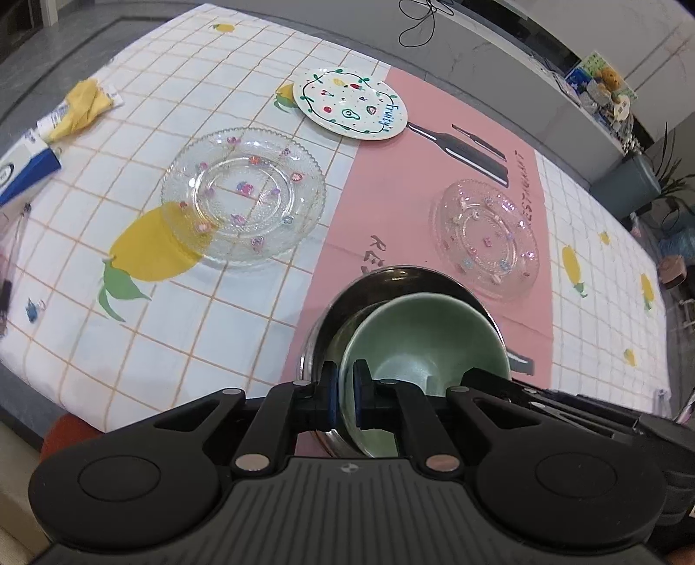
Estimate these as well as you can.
How much is the distance from the steel bowl located at [391, 278] to the green bowl located at [424, 335] in centimetres? -> 3.8
How far into the scene is the steel bowl located at [391, 278], counting from the camera in centimetres? -> 18.1
Which is farther away in this picture, the green bowl located at [424, 335] or the white plate located at [350, 104]? -> white plate
What distance separates the tablecloth located at [243, 52] from the white plate located at [350, 104] in centimetres? -> 17.9
